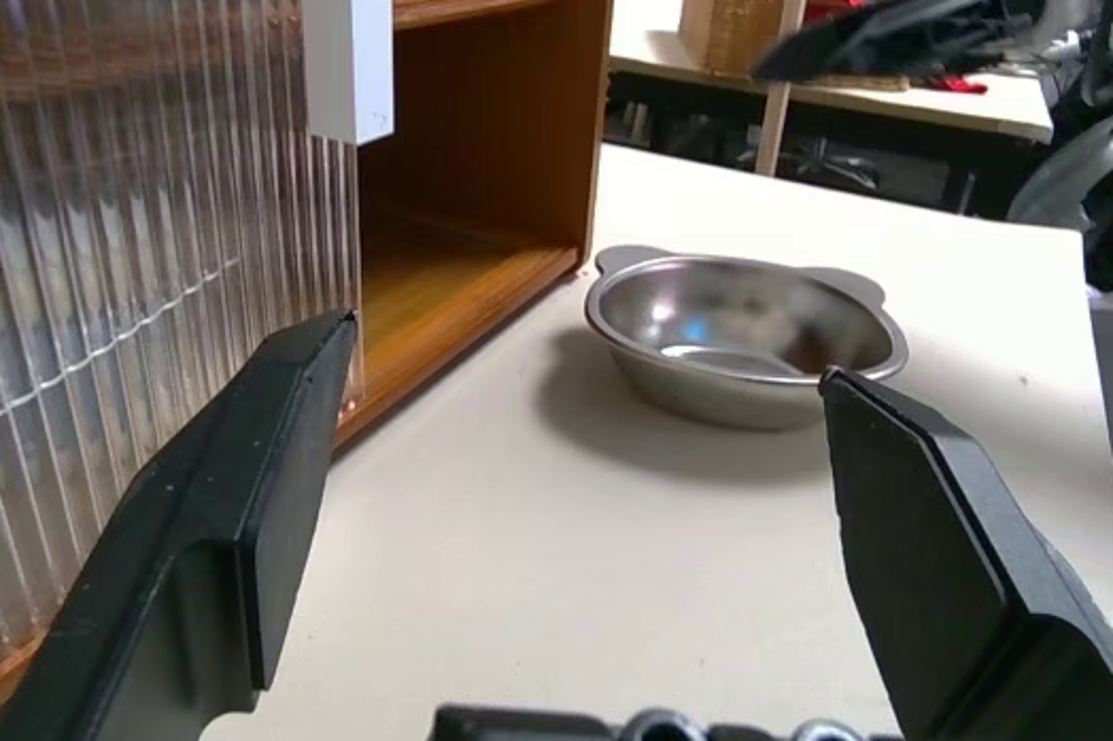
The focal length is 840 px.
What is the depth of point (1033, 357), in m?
0.445
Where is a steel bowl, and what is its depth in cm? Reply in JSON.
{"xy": [725, 342], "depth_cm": 42.7}
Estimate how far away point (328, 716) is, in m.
0.240
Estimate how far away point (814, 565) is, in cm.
30.0
